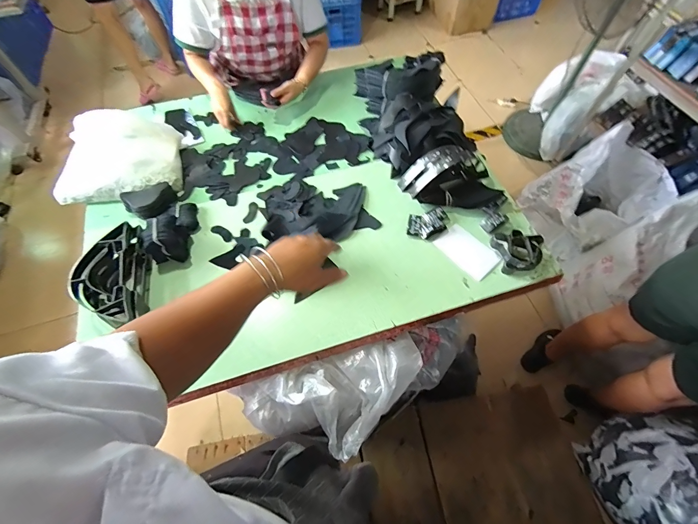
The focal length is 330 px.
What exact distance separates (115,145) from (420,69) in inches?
37.06

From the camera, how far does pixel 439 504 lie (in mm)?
1168

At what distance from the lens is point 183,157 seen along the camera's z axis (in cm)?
105.7

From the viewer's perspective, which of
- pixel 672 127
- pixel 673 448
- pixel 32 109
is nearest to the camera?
pixel 673 448

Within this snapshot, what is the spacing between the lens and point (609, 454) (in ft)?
3.783

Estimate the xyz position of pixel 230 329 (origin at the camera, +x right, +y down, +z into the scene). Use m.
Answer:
(-0.143, 0.081, 0.403)

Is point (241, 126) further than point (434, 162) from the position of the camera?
Yes

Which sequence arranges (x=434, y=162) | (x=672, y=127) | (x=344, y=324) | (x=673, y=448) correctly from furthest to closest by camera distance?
1. (x=672, y=127)
2. (x=673, y=448)
3. (x=434, y=162)
4. (x=344, y=324)

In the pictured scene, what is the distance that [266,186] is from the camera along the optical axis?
1.014 meters

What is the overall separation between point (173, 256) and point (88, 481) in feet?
2.510

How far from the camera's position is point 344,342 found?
78.3 cm

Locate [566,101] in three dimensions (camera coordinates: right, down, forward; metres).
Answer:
(1.200, -0.885, 1.841)

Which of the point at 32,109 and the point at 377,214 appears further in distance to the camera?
the point at 32,109

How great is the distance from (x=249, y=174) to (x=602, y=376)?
152.7cm

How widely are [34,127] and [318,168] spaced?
6.038 ft

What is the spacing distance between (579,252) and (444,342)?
1040mm

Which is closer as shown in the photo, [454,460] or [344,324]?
[344,324]

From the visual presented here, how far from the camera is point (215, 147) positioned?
109.3 centimetres

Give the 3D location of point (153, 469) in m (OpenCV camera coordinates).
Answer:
(-0.106, 0.113, 0.181)

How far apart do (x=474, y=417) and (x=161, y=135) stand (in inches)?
56.70

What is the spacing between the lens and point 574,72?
1.799 m

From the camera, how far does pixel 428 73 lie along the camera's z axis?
105.2 cm

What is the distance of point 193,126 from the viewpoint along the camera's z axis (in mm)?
1143
